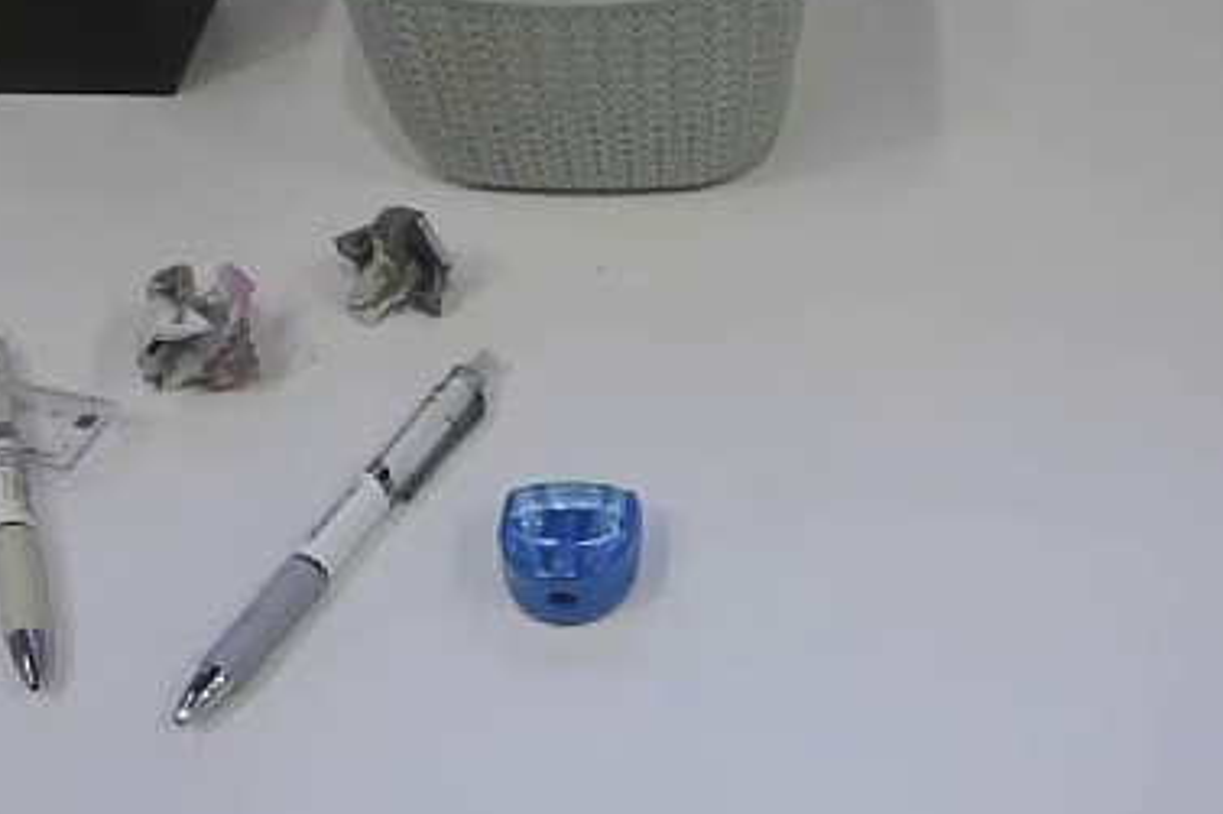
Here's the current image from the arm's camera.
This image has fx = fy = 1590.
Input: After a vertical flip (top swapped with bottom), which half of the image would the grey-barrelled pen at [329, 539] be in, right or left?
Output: left
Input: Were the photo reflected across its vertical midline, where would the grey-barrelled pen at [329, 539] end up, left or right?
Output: right
